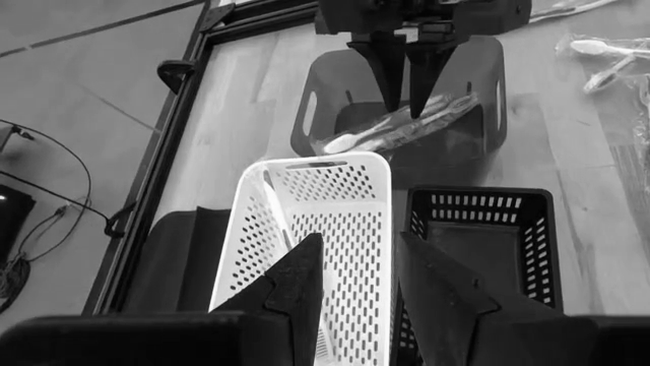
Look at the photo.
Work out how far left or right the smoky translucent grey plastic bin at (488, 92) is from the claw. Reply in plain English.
The lateral shift required before the jaws line up with the smoky translucent grey plastic bin at (488, 92) is 15.8 cm right.
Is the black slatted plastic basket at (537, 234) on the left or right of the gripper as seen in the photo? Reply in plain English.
Aligning the TCP with the black slatted plastic basket at (537, 234) requires a shift to the right.
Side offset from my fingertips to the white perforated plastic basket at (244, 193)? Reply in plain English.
The sideways correction needed to align the end effector with the white perforated plastic basket at (244, 193) is 9.2 cm left.
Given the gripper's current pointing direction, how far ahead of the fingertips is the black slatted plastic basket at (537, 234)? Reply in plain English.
Looking down the gripper's axis, the fingertips are behind the black slatted plastic basket at (537, 234) by 14.0 cm.
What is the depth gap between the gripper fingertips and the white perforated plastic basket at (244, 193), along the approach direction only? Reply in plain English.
The along-axis distance from the fingertips to the white perforated plastic basket at (244, 193) works out to 20.2 cm.
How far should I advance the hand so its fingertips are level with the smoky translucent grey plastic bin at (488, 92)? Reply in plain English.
In the pointing direction, the distance still to close between the jaws and the smoky translucent grey plastic bin at (488, 92) is 26.2 cm.
